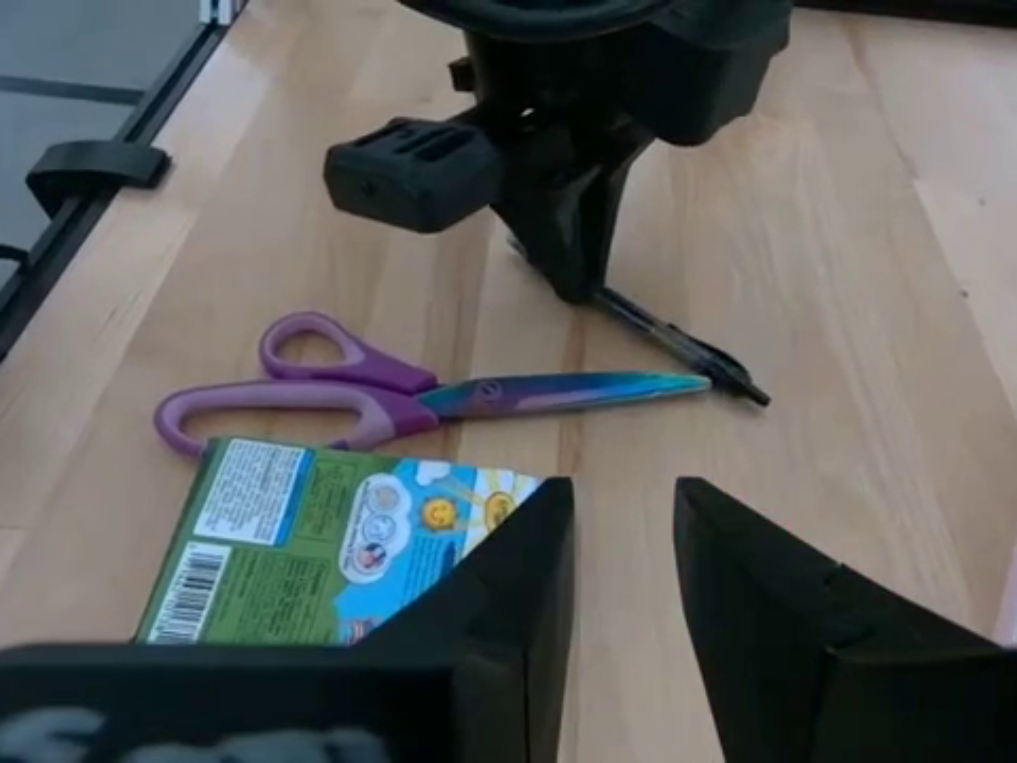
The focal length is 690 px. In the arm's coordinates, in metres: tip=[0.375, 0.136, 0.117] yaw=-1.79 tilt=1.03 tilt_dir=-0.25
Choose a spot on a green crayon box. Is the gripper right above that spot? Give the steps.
Green crayon box: pixel (333, 528)
Spot straight below the gripper: (571, 706)
Offset right in the picture ≈ -0.074 m
Offset up in the picture ≈ 0.041 m
Picture right, in the arm's axes = (cos(yaw), sin(yaw)) = (cos(-1.79), sin(-1.79)) = (-0.217, -0.976)
Picture up, in the arm's axes = (-sin(yaw), cos(yaw)) = (0.976, -0.217)
Move = offset right × picture right + offset up × picture up = -0.074 × (-0.217, -0.976) + 0.041 × (0.976, -0.217) = (0.056, 0.063) m
New position = tip + move = (0.375, 0.136) + (0.056, 0.063) = (0.431, 0.199) m
Distance to move = √(0.056² + 0.063²) = 0.084 m
Lined up (within 0.02 m)? 0.084 ≥ 0.02, so no
